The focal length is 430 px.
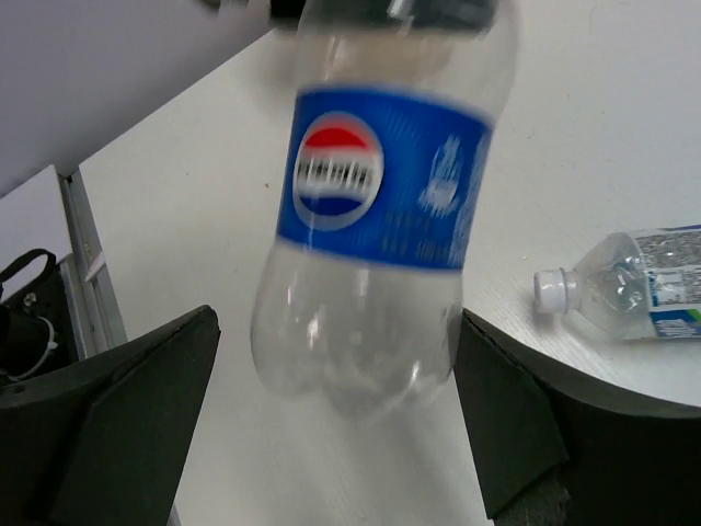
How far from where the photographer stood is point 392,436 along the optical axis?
0.322 meters

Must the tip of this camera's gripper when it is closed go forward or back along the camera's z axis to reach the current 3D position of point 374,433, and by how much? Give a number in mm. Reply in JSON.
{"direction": "forward", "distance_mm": 178}

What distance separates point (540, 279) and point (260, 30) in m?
0.563

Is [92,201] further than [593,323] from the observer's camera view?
Yes

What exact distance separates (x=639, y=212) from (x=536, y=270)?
93mm

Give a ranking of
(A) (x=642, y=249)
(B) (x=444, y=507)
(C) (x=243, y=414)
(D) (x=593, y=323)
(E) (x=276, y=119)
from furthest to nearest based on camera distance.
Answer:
(E) (x=276, y=119)
(C) (x=243, y=414)
(D) (x=593, y=323)
(B) (x=444, y=507)
(A) (x=642, y=249)

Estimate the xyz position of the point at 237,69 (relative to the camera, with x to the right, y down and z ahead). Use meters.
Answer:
(-0.158, -0.277, 0.591)

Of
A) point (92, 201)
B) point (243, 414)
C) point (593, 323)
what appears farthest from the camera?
point (92, 201)

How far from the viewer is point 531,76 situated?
1.407 feet

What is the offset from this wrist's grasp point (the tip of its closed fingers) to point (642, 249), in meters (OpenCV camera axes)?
(0.189, -0.029, 0.116)

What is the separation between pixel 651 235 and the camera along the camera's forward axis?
0.270 meters

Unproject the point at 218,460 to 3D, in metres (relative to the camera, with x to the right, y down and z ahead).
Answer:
(-0.110, 0.159, 0.355)

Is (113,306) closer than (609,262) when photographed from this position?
No

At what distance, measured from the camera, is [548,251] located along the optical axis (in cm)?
34.8

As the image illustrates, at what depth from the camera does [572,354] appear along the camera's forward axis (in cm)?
31.0

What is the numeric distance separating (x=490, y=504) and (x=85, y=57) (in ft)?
2.205

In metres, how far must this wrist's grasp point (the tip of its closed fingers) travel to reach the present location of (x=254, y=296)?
0.279

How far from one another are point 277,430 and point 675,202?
0.366m

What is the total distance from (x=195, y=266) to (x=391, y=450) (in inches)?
10.87

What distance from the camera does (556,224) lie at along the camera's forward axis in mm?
356

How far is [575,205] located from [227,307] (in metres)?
0.329

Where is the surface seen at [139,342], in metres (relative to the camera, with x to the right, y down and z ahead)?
(-0.054, 0.019, 0.108)

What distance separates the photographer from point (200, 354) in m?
0.135

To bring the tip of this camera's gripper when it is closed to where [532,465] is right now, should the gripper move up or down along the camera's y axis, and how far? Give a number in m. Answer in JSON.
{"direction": "down", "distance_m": 0.021}

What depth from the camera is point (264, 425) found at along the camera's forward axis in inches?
14.03

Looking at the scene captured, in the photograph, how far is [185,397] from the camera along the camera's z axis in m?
0.122

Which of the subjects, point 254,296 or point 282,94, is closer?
point 254,296
